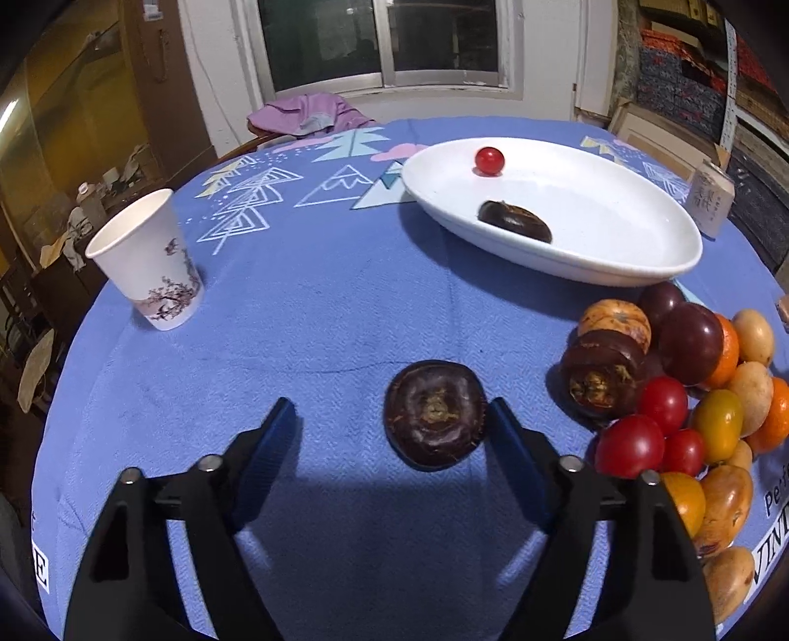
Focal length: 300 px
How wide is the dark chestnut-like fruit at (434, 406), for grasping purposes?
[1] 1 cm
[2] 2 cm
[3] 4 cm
3
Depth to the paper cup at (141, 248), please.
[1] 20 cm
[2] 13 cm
2
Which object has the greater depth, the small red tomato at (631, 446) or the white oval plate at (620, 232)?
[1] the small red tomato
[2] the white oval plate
2
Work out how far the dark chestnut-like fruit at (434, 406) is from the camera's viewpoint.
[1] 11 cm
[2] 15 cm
1
